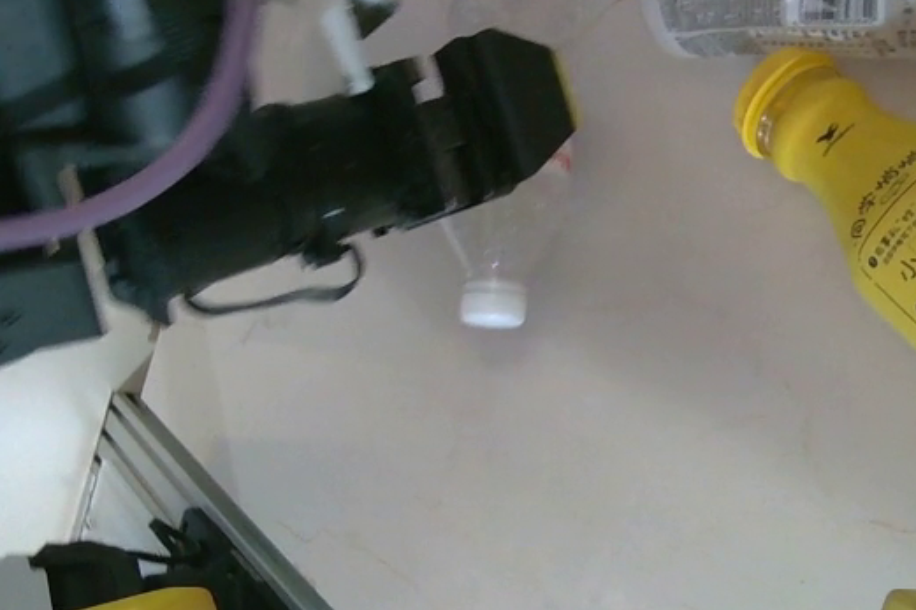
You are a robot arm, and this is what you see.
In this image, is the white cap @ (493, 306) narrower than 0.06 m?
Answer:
yep
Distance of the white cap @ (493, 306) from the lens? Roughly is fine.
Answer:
around 35 cm
